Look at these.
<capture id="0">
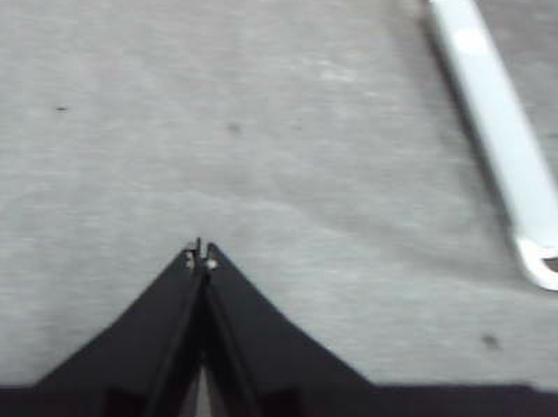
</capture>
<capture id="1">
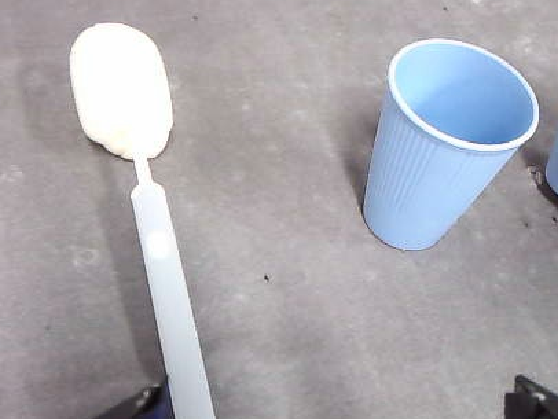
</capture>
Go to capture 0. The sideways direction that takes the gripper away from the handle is left.
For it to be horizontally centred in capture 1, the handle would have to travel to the right.
